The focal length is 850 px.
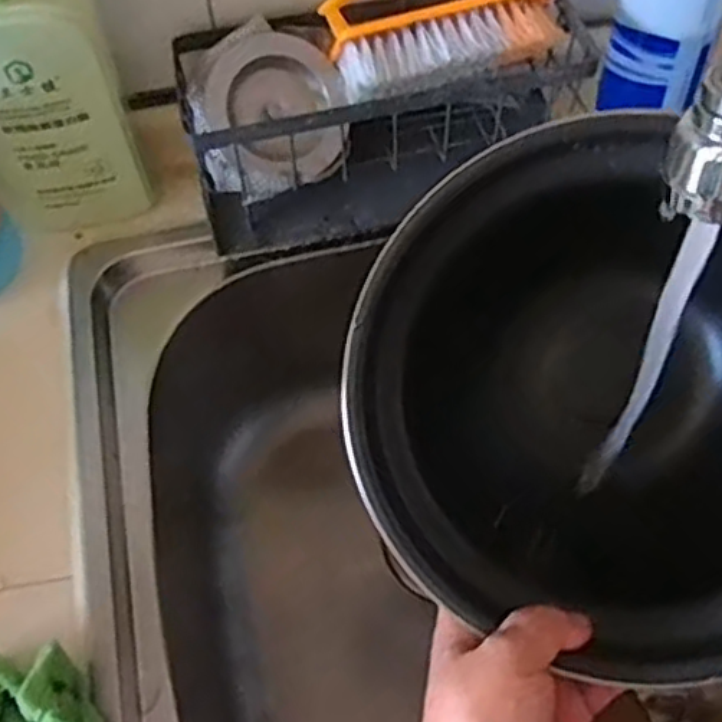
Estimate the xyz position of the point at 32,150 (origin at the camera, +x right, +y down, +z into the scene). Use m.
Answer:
(-0.188, -0.120, 0.475)

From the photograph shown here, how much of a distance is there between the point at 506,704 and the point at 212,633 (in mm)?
304

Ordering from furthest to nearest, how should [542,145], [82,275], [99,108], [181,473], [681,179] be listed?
[181,473], [82,275], [99,108], [542,145], [681,179]

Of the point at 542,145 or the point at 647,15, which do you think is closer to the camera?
the point at 542,145

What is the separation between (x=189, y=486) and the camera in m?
0.620

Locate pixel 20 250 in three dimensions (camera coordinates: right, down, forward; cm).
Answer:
(-21.8, -7.0, 53.4)

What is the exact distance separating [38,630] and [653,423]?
0.345m

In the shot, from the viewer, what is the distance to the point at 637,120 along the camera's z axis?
347mm

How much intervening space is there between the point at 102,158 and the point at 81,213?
0.173 feet

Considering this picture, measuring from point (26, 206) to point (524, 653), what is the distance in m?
0.390

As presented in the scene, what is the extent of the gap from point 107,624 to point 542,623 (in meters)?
0.217

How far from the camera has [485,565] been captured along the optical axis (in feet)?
1.318

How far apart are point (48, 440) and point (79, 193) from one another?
0.503ft

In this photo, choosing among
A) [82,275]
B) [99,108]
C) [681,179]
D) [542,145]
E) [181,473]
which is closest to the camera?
[681,179]

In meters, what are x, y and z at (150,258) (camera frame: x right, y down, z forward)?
(-0.134, -0.065, 0.534)

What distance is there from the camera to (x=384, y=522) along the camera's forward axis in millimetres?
384

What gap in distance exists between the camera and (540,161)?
1.204 feet

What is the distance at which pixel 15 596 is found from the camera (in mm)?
440

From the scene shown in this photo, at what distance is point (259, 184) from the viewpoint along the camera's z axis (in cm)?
48.9

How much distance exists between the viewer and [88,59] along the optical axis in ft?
1.421

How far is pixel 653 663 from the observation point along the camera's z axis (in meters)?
0.362
